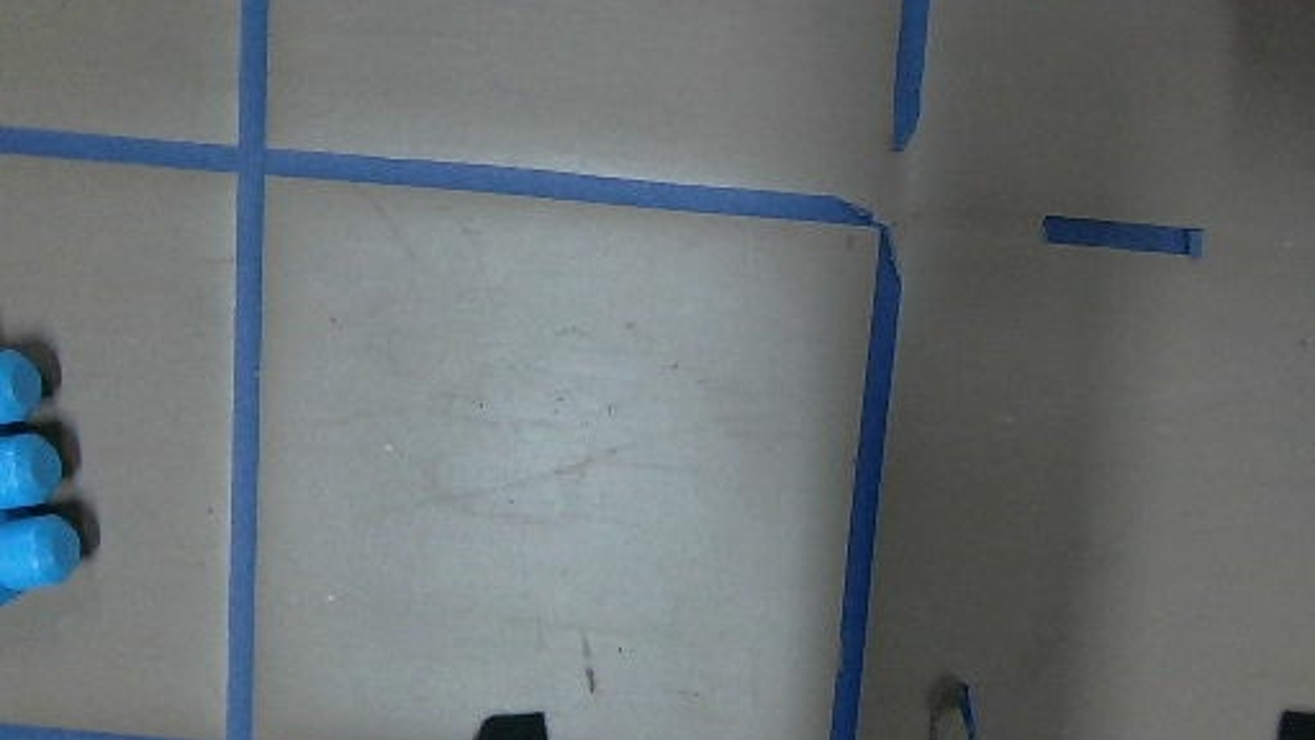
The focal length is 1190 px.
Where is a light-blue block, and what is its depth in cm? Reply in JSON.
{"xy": [32, 466], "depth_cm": 43.5}
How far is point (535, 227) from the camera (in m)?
0.446
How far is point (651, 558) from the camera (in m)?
0.466
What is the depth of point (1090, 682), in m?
0.474
